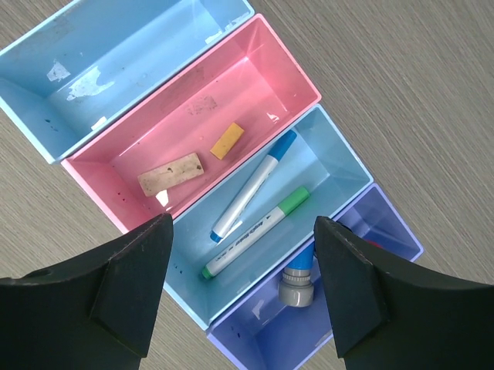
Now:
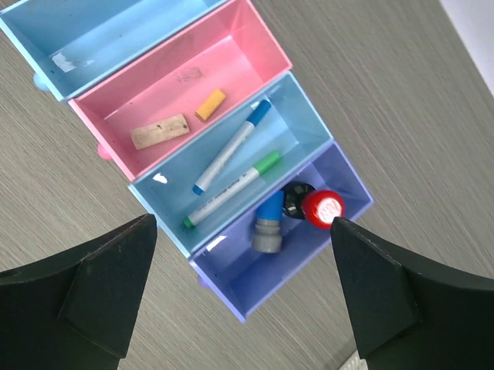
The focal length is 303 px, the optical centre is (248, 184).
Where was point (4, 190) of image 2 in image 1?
[9, 246]
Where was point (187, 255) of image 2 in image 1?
[204, 327]
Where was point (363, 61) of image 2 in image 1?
[405, 72]
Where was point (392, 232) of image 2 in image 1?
[442, 269]
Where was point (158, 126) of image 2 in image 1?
[169, 169]
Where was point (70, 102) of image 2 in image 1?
[63, 162]
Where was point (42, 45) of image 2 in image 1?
[37, 87]
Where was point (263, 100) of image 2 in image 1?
[288, 131]
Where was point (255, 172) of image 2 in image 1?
[281, 213]
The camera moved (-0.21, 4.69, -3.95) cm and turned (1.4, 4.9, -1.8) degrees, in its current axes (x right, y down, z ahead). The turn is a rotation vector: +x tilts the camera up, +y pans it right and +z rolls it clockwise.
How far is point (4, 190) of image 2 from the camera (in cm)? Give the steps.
Match in image 1: (9, 246)
Lens distortion: small
With the camera's turn undone = (9, 246) rotated by (-1.4, -4.9, 1.8) degrees = (-40, 250)
Shift in y = 250 - 190 = 60 px
Pixels from centre = 250 - 184 = 66 px
Depth = (focal length · move down - pixels from centre · move ahead) / shift = (303 · 4.69 - 66 · (-3.95)) / 60 = (1421.07 - (-260.7)) / 60 = 1681.77 / 60 = 28.0 cm
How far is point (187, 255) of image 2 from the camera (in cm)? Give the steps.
Match in image 1: (204, 327)
Lens distortion: small
With the camera's turn undone = (204, 327) rotated by (-1.4, -4.9, 1.8) degrees = (172, 337)
Shift in y = 337 - 255 = 82 px
Pixels from centre = 337 - 184 = 153 px
Depth = (focal length · move down - pixels from centre · move ahead) / shift = (303 · 4.69 - 153 · (-3.95)) / 82 = (1421.07 - (-604.35)) / 82 = 2025.42 / 82 = 24.7 cm
